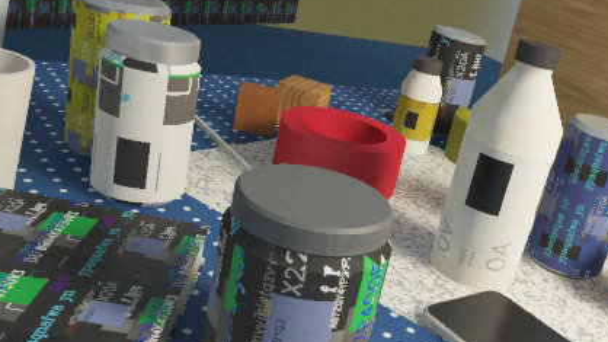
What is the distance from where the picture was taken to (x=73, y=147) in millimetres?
582

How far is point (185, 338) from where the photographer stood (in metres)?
0.39

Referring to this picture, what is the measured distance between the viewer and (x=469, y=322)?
429 millimetres

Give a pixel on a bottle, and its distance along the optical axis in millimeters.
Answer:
(501, 173), 461 millimeters

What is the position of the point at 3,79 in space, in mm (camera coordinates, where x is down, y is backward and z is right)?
(-51, -452, -168)

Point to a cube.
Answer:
(258,109)

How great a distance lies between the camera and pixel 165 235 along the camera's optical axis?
1.419 feet

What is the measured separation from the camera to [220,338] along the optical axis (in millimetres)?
341

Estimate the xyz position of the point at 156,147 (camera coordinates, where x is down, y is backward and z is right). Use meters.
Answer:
(-0.014, -0.502, -0.095)

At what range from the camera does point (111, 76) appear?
0.49m

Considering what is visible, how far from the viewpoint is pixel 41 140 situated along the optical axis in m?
0.60

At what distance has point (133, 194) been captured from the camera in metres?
0.51
